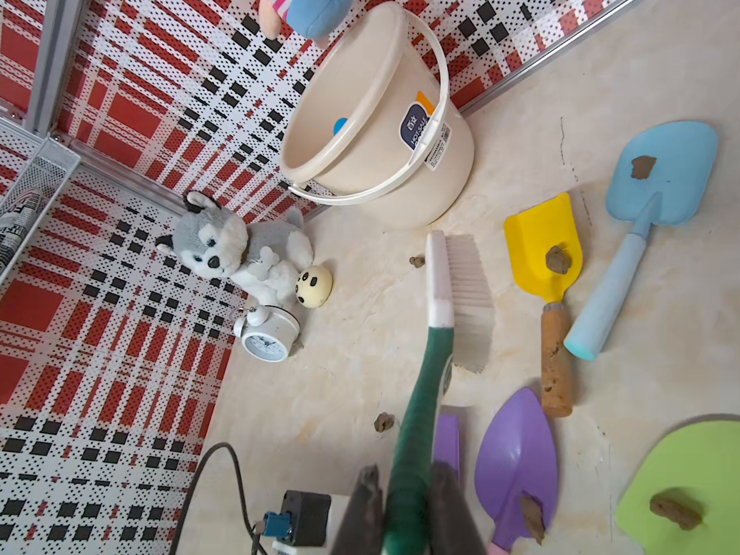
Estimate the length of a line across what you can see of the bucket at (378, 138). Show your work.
Actual size ≈ 24.5 cm
Opposite edges: (311, 80), (471, 163)
Apparent size = √((471 − 311)² + (163 − 80)²) = 180 px
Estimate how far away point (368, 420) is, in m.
0.453
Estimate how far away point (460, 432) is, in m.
0.360
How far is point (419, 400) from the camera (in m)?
0.114
